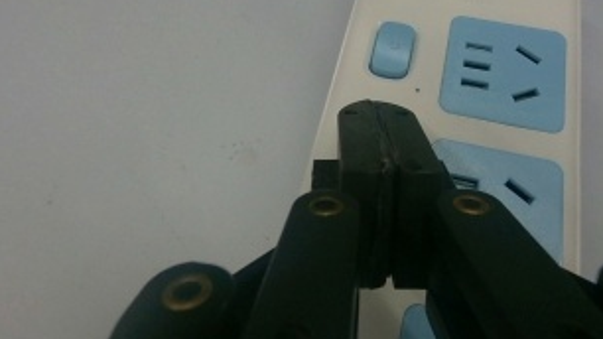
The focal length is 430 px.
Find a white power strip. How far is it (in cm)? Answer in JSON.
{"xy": [509, 4], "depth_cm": 13.3}
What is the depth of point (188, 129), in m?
0.15
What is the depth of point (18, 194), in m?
0.15
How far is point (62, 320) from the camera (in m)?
0.13
